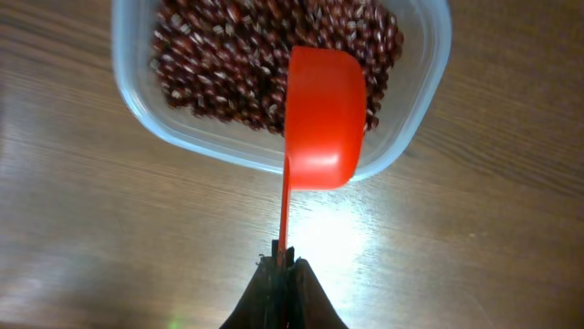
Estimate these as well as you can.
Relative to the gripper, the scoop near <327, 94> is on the right.
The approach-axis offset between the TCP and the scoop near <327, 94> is 0.013 meters.
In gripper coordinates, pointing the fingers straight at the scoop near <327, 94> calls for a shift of 0.011 meters right and 0.054 meters up.
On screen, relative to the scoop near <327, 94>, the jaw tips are lower.
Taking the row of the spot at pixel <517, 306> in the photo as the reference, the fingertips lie above it.
